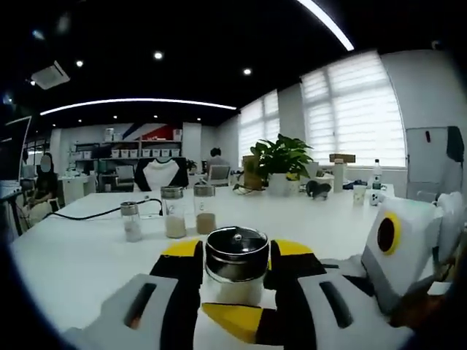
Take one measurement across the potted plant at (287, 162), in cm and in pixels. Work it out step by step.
Real span ≈ 31.6 cm
Opposite edges: (257, 172), (309, 156)
Span in the image = √((309 − 257)² + (172 − 156)²) = 54 px
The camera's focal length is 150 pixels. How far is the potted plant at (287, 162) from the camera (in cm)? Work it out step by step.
Depth = focal length × real span / span in the image = 150 × 31.6 / 54 = 87.8 cm
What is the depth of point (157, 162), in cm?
115.7
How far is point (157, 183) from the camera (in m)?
1.09
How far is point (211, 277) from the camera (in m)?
0.09
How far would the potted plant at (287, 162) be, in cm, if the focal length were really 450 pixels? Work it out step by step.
Depth = focal length × real span / span in the image = 450 × 31.6 / 54 = 263.3 cm
